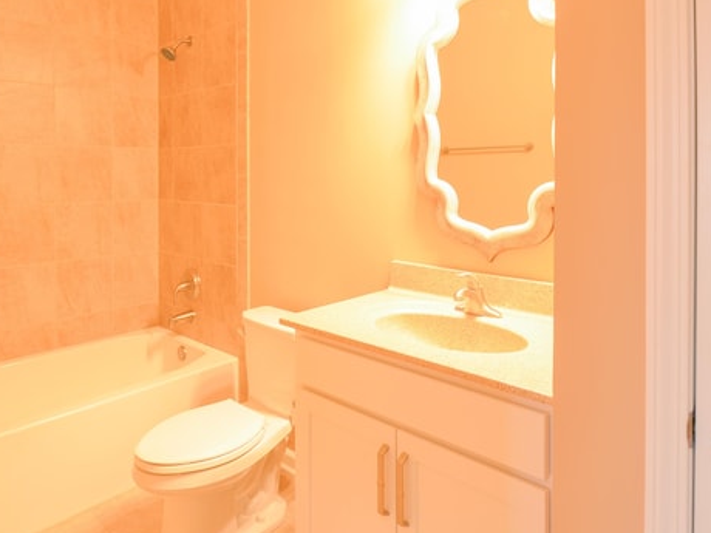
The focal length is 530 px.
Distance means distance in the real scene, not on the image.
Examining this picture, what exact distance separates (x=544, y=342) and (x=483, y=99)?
80 cm

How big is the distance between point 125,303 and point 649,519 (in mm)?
2628

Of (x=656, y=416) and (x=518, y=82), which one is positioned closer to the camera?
(x=656, y=416)

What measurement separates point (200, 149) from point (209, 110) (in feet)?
0.64

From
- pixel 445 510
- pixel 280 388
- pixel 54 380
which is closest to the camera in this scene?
pixel 445 510

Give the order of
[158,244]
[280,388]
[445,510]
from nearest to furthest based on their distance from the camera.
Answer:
1. [445,510]
2. [280,388]
3. [158,244]

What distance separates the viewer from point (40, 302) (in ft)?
8.16

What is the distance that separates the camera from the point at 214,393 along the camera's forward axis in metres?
2.48

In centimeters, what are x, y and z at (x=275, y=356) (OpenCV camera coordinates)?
(-32, 35, 206)

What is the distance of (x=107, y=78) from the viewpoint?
2.68 meters

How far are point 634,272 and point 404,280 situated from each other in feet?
3.50

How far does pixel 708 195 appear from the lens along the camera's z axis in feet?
2.71

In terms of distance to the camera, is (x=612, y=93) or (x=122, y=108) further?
(x=122, y=108)

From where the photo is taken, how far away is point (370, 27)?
78.0 inches

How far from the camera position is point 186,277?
277cm

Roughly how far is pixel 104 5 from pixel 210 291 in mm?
1541

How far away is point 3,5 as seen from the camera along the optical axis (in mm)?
2301

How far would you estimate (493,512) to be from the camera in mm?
1107

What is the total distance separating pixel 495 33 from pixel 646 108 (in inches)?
37.5

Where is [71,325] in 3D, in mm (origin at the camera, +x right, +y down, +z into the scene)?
(-1464, 302, 2614)

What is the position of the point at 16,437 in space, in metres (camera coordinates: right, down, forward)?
(-1.24, 0.63, 1.82)

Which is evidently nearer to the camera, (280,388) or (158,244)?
(280,388)

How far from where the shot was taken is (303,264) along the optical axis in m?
2.26
